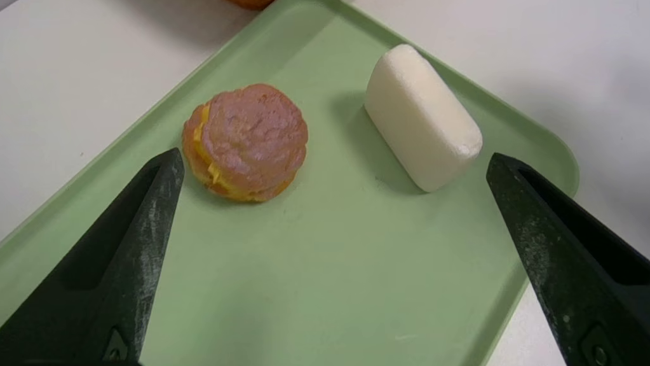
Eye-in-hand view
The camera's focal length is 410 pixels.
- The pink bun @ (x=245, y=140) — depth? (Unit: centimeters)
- 22.7 cm
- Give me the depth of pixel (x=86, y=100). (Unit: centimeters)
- 29.1 cm
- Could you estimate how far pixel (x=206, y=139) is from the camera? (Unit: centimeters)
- 23.4 cm
